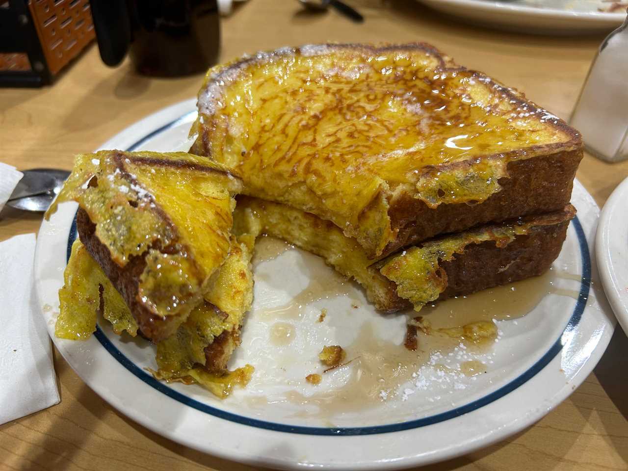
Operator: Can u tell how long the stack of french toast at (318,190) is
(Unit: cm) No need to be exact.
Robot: Roughly 21 cm at its longest.
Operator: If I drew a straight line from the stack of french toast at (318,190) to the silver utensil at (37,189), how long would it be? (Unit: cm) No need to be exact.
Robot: Best guess: 13 cm.
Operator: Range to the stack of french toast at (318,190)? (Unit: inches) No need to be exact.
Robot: Estimated at 10 in.
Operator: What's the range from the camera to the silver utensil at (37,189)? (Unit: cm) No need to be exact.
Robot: Estimated at 29 cm.
